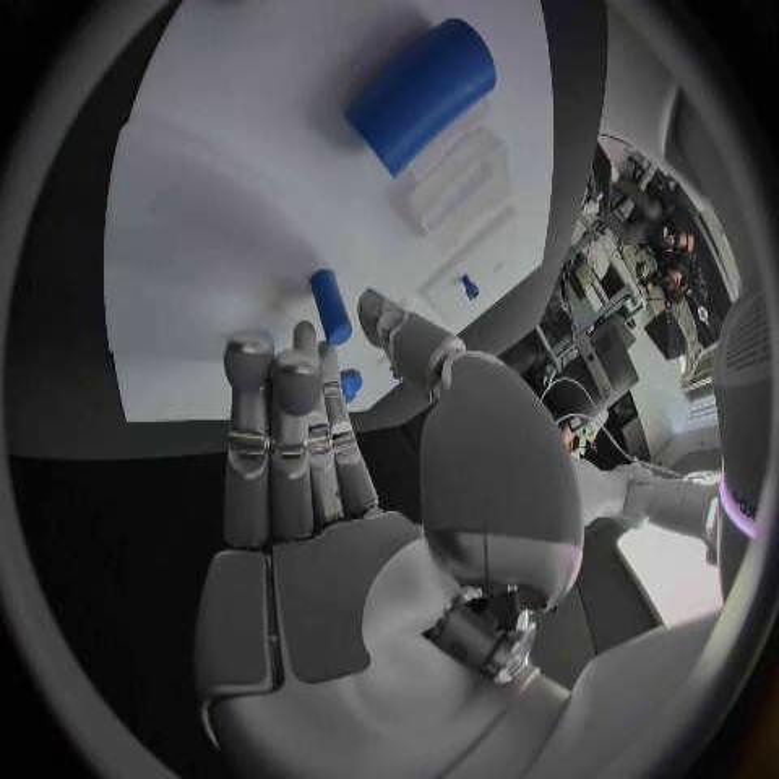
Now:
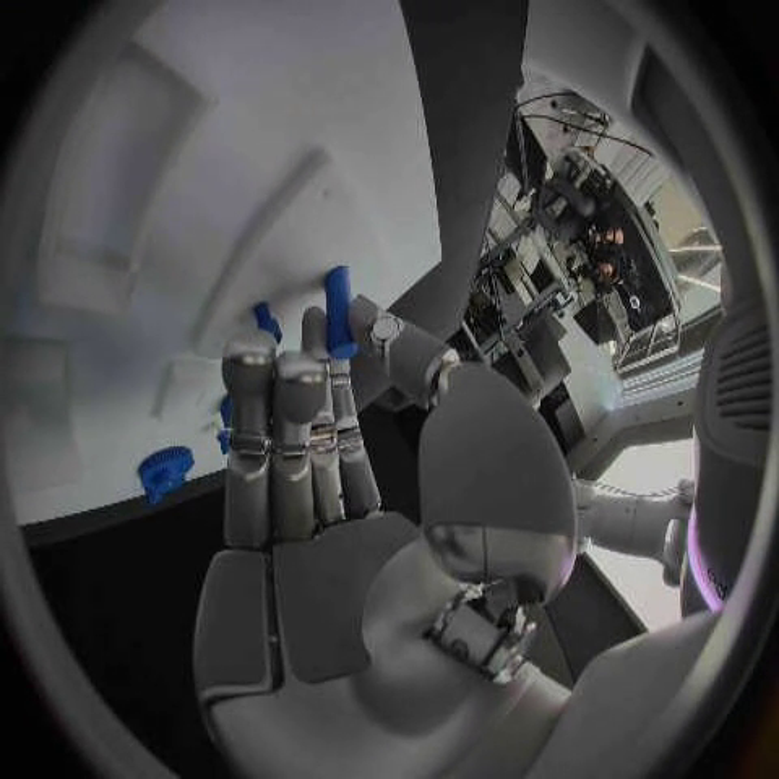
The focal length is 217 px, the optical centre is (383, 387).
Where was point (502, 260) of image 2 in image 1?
[573, 264]
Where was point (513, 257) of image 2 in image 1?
[584, 261]
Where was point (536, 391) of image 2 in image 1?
[605, 398]
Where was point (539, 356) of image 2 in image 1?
[608, 362]
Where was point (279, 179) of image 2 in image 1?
[496, 218]
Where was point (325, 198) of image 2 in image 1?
[506, 229]
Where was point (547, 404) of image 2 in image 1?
[615, 419]
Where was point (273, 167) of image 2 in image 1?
[496, 213]
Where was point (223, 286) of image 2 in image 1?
[456, 262]
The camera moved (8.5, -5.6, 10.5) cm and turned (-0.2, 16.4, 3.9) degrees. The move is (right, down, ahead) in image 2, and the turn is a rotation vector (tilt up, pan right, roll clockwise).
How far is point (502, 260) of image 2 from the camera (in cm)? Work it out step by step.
Same point in image 1: (573, 264)
Lens distortion: too large to triangulate
Estimated depth ≈ 110.2 cm
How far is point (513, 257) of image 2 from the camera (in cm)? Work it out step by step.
Same point in image 1: (584, 261)
Lens distortion: too large to triangulate
Estimated depth ≈ 109.9 cm
